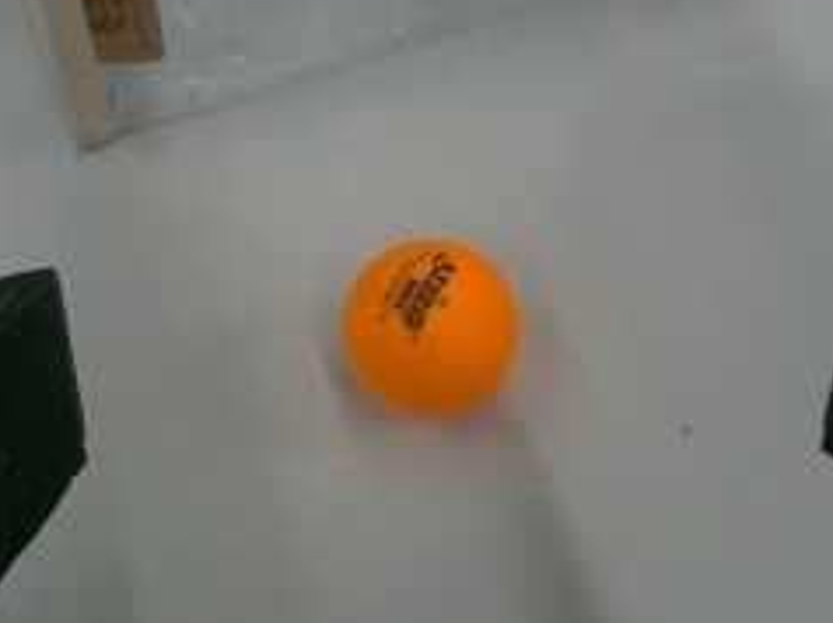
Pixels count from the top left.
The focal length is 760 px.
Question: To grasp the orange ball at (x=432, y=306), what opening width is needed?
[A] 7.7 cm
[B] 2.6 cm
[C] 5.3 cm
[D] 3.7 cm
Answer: D

